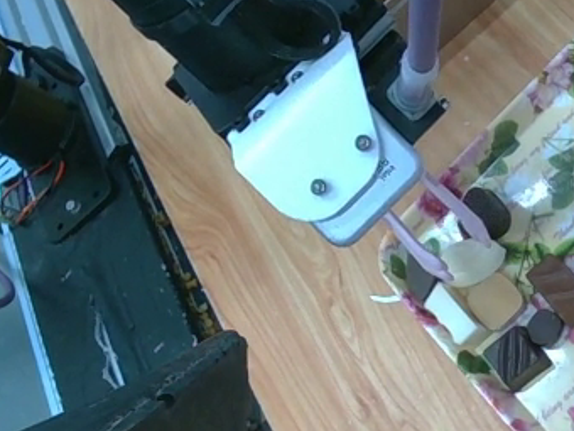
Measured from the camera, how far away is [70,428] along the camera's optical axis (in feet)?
0.345

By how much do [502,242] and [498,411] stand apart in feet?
0.318

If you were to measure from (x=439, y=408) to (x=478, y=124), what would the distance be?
17.4cm

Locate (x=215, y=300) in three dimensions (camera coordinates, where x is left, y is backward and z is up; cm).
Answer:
(4.6, -51.2, -5.8)

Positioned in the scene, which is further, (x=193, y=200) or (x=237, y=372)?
(x=193, y=200)

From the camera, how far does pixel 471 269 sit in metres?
0.385

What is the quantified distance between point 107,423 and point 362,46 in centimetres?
20.4

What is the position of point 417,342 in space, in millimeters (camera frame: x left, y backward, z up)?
(-75, -409, -73)

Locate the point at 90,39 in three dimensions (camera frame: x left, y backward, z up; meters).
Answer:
(0.169, -0.711, 0.155)

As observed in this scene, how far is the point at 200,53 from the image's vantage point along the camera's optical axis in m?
0.287

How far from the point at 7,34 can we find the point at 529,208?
593 millimetres

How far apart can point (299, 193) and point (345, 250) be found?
9.01 inches

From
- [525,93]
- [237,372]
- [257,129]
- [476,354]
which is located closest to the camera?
[237,372]

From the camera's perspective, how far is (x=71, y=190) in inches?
24.96

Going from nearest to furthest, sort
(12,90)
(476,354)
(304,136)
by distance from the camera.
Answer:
(304,136) < (476,354) < (12,90)

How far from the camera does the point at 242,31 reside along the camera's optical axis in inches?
11.00

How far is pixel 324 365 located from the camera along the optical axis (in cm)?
44.1

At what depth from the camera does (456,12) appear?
1.506 ft

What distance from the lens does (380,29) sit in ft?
0.917

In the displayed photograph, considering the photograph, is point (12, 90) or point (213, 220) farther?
point (12, 90)

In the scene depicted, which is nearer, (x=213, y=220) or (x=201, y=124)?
(x=213, y=220)

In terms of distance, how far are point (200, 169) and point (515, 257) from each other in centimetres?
26.5

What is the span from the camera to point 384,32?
0.924 feet
